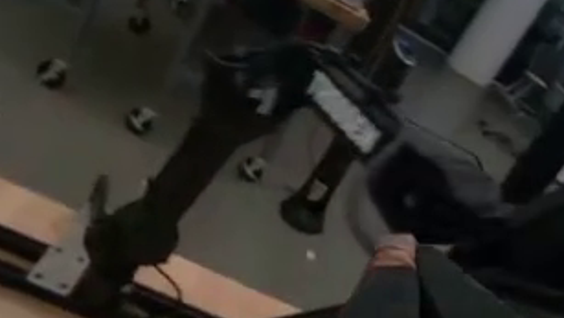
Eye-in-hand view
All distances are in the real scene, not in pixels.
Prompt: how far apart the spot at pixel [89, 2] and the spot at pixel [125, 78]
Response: 0.59 metres.

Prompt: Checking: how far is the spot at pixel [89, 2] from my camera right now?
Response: 2.68 metres.

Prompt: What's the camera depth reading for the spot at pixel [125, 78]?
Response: 3.21 metres.

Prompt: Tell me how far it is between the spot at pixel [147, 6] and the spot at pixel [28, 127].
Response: 1.78 metres.

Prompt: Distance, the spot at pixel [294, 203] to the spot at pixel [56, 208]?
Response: 2.03 metres.

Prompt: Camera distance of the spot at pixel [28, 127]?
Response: 2.49 metres.

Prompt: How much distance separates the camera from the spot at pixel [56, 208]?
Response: 0.90 metres.

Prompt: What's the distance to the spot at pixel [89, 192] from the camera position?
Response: 2.34 metres.

